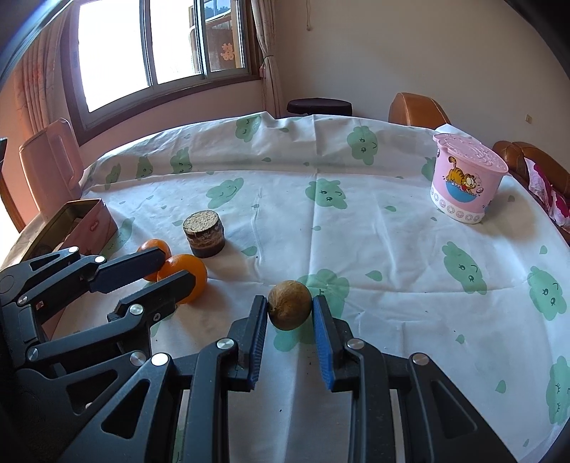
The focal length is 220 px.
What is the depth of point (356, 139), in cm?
27.0
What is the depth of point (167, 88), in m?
1.039
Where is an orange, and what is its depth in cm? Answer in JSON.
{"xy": [179, 263], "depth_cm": 14.0}
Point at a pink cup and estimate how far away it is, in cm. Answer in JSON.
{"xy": [466, 174], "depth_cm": 16.3}
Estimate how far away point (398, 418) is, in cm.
8.0
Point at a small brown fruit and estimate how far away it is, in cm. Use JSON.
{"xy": [289, 299], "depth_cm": 11.3}
